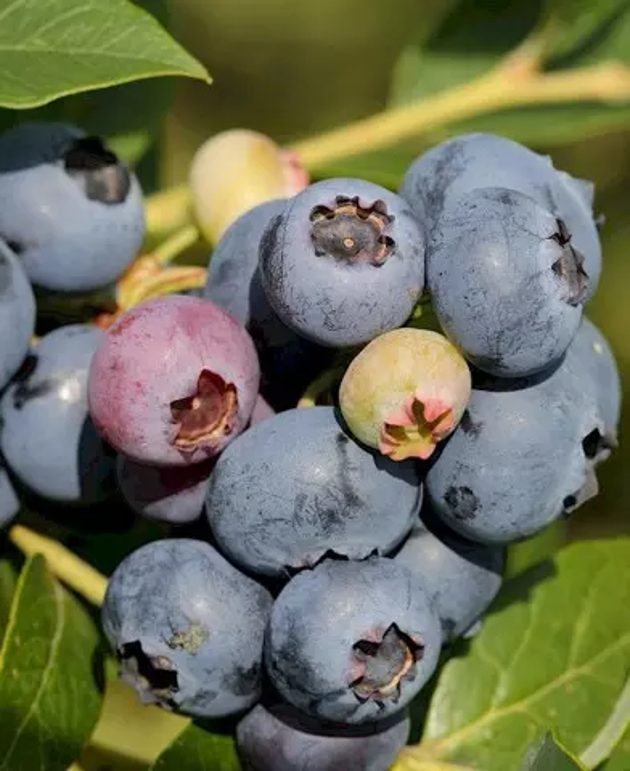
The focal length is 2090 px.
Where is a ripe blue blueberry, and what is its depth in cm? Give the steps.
Position in the image: (307, 495)
Edges: (206, 498), (420, 492)
Span in the image = sqrt((420 - 206)^2 + (498 - 492)^2) = 214 px
Physical span: about 1.6 cm
Distance from the camera = focal length * physical span / span in the image = 2090 * 1.6 / 214 = 15.6 cm
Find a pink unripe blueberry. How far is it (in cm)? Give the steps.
Position in the image: (174, 381)
Edges: (110, 442), (237, 322)
Span in the image = sqrt((237 - 110)^2 + (442 - 322)^2) = 175 px
Physical span: about 1.3 cm
Distance from the camera = focal length * physical span / span in the image = 2090 * 1.3 / 175 = 15.5 cm
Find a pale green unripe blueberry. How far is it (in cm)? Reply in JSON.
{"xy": [405, 392], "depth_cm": 15.0}
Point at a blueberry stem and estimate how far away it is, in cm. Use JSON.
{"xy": [61, 562], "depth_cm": 17.8}
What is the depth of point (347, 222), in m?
0.151
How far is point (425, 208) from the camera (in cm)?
16.3
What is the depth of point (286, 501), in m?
0.153
